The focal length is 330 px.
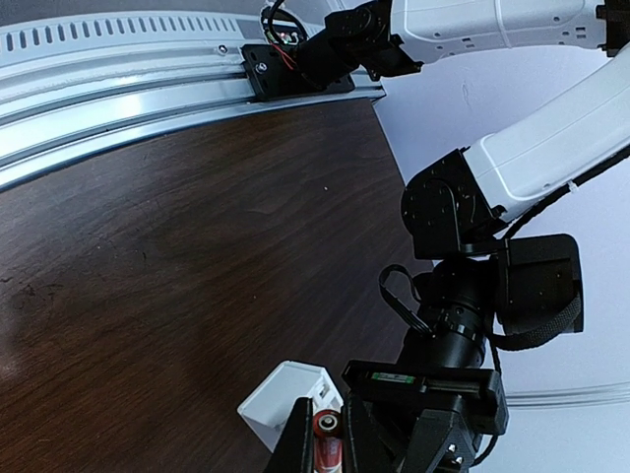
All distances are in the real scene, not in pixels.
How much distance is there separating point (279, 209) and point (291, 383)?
231mm

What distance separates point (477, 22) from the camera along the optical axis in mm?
220

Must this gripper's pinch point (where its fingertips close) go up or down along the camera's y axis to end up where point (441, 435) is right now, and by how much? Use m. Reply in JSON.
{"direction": "down", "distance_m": 0.043}

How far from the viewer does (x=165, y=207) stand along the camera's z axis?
235 millimetres

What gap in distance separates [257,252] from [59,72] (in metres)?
0.23

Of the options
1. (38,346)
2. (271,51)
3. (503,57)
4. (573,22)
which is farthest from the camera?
(503,57)

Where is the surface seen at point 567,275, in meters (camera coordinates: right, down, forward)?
(0.159, 0.026, 0.173)

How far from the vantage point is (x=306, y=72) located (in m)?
0.36

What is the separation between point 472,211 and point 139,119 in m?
0.26

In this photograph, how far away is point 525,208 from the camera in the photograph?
20.4 cm

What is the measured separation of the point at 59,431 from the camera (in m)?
0.14

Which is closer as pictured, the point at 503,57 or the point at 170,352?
the point at 170,352

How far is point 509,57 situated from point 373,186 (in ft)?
1.02

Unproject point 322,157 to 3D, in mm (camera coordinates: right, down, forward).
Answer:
(3, -92, 390)

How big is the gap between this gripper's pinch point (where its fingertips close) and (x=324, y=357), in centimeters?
24.8

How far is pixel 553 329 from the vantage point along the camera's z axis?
16.4 cm

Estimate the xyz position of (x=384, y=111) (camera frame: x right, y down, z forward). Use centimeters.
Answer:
(11.9, -22.5, 58.0)

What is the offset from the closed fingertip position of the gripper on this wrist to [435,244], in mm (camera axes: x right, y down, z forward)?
(80, -47, 135)

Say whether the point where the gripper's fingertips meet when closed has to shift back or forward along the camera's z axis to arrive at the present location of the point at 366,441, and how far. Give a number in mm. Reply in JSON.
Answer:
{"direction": "back", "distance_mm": 26}

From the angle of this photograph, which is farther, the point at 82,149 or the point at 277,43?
the point at 277,43

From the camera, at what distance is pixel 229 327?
258mm

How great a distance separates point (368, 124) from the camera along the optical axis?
1.615 ft

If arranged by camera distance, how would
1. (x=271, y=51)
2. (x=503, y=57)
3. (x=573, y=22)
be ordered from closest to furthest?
1. (x=573, y=22)
2. (x=271, y=51)
3. (x=503, y=57)

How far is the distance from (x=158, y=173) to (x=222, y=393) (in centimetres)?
17.9

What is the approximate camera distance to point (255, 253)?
293mm

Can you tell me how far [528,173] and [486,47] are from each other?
0.14 m

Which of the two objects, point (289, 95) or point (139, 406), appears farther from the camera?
point (289, 95)
